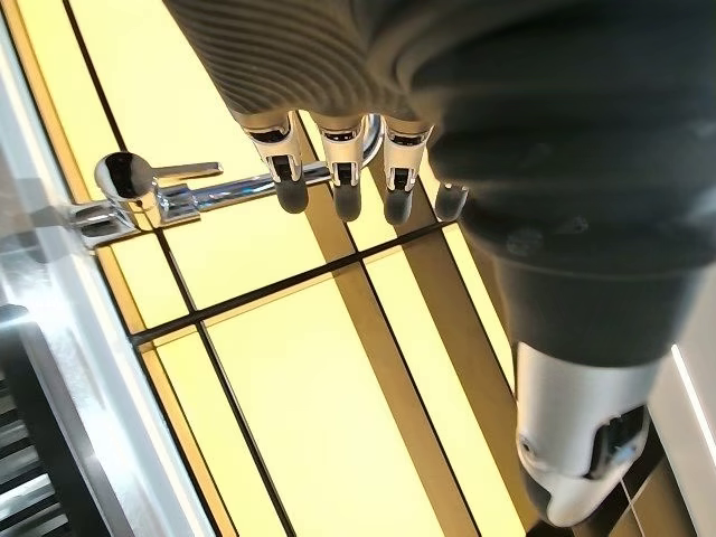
[INFO] point (555, 463) camera depth: 75 millimetres
[INFO] depth to point (328, 47): 68 millimetres
[INFO] more distant: point (95, 232) or point (450, 35): Point (95, 232)
[INFO] depth offset point (110, 232) relative to point (499, 131): 251 millimetres
[INFO] point (604, 396) depth (from camera): 62 millimetres
